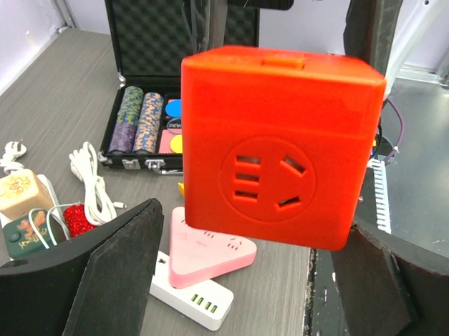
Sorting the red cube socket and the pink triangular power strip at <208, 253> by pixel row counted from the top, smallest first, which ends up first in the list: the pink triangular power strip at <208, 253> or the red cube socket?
the red cube socket
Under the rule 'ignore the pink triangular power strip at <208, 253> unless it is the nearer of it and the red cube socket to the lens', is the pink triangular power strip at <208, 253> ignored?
yes
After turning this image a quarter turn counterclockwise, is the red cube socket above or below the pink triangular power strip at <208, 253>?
above
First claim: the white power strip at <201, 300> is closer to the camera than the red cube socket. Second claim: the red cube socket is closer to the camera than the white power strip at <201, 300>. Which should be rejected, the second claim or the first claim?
the first claim
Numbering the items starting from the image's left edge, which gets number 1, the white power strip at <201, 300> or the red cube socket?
the white power strip
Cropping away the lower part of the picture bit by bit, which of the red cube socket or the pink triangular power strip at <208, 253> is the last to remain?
the red cube socket
